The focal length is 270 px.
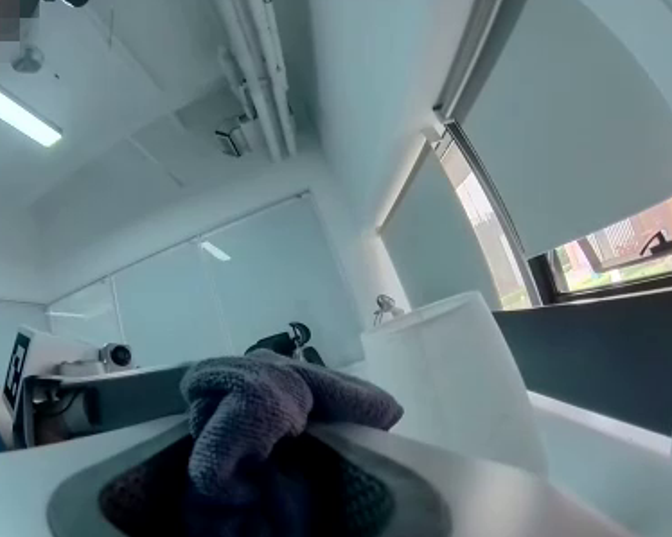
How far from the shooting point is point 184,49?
1.966 metres

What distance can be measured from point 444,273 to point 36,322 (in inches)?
184.57

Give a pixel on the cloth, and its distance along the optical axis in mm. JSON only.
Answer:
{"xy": [272, 408], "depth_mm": 73}

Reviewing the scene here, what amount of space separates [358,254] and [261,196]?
1192 millimetres

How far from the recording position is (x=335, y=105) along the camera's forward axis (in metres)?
1.851

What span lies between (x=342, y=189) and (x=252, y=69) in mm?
1442

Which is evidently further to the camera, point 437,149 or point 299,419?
point 437,149

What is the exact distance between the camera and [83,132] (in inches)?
82.85

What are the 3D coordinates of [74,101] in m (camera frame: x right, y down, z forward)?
(-2.551, -1.866, 1.730)

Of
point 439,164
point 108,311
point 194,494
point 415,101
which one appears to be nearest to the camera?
point 194,494

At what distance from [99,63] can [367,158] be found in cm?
264.4

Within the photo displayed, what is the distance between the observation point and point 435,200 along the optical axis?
139.3 centimetres

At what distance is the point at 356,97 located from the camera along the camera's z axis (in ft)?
4.675

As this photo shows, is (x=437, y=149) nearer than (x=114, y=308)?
Yes

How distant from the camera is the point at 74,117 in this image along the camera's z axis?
1881mm

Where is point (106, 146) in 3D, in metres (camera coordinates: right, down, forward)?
(-2.785, -1.660, 2.495)

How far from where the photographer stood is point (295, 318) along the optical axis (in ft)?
8.575

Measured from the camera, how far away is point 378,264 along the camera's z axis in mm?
2769
